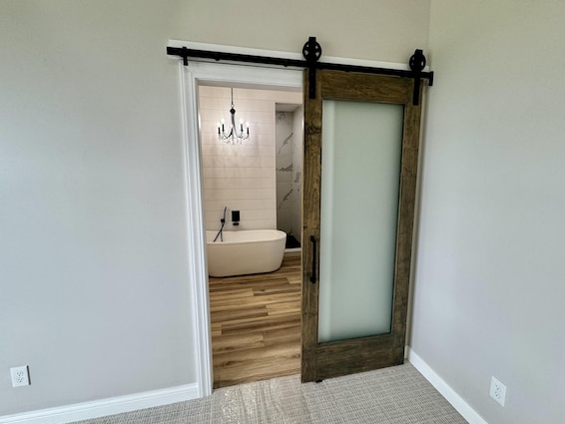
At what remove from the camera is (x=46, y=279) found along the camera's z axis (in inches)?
62.3

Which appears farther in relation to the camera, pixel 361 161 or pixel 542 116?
pixel 361 161

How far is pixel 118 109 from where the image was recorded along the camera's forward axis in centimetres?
151

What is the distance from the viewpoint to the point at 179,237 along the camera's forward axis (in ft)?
5.60

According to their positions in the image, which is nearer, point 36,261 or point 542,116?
point 542,116

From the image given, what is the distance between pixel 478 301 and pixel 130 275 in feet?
6.87

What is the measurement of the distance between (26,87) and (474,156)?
97.4 inches

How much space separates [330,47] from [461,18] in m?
0.78

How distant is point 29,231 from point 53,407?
43.3 inches

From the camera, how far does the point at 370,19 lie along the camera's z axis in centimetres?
174

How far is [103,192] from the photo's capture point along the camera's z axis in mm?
1572

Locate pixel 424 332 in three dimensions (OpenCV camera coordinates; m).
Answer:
(1.08, 0.91, 2.06)

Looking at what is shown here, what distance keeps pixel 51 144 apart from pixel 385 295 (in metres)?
2.39

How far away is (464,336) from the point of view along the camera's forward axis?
1708mm

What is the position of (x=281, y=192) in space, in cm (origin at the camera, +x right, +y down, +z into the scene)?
(-2, -41, 551)

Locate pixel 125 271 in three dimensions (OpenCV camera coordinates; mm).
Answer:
(-951, 361, 1671)

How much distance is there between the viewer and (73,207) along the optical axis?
155 centimetres

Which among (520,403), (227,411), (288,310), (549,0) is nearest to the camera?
(549,0)

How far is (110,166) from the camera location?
1.55 meters

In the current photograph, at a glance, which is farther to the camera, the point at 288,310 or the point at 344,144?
the point at 288,310

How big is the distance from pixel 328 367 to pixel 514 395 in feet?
3.54

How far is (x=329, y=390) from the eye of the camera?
1942 millimetres

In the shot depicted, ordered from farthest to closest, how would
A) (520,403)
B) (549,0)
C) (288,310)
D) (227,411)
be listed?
(288,310), (227,411), (520,403), (549,0)
